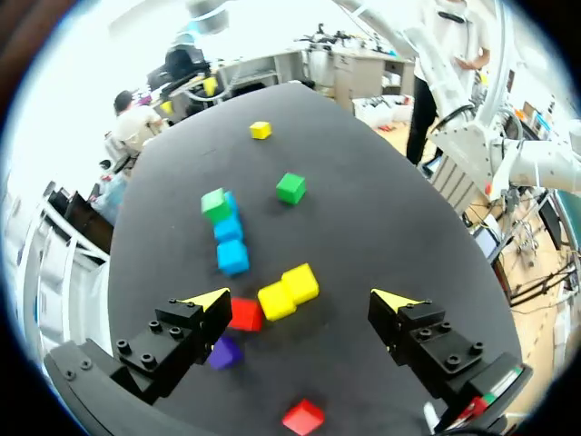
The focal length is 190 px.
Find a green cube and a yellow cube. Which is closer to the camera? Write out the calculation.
Green cube: at (291, 188), depth ≈ 26.7 cm
Yellow cube: at (277, 304), depth ≈ 18.5 cm
Compare the depths: 18.5 < 26.7
Answer: yellow cube
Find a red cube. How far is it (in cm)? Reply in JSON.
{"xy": [247, 312], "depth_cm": 18.2}
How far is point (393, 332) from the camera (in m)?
0.07
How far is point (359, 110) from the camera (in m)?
1.61
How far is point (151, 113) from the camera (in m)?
1.24
